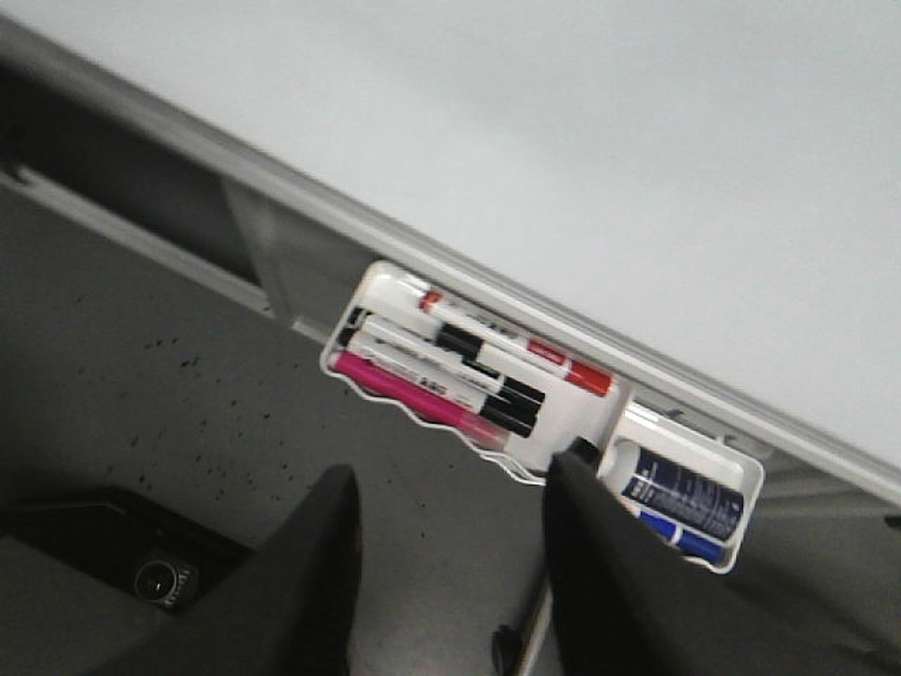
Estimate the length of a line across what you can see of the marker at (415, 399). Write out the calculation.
Physical size ≈ 13.1 cm
Opposite edges: (329, 357), (505, 444)
Apparent size = √((505 − 329)² + (444 − 357)²) = 196 px
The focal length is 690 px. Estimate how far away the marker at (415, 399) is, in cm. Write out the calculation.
Depth = focal length × physical size / apparent size = 690 × 13.1 / 196 = 46.1 cm
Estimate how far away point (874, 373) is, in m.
0.29
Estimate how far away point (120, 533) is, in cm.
92.0
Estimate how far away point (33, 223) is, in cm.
116.5
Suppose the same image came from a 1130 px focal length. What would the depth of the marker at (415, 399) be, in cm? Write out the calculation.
Depth = focal length × physical size / apparent size = 1130 × 13.1 / 196 = 75.5 cm
